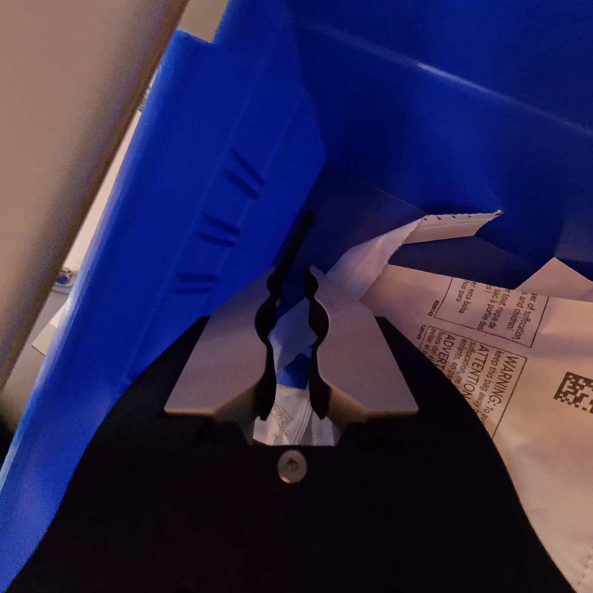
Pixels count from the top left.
[INFO] distance from camera to the blue plastic bin seen at (417,112): 8.1cm
[INFO] lens-to-spot at (58,257) distance: 4.7cm
[INFO] the spot at (165,423) distance from the blue plastic bin seen at (417,112): 11.8cm
[INFO] camera-to-spot at (385,88) distance: 7.9cm
[INFO] the spot at (419,256) depth estimate: 14.0cm
[INFO] the spot at (591,356) distance from lens: 7.8cm
[INFO] the spot at (588,411) distance from lens: 7.7cm
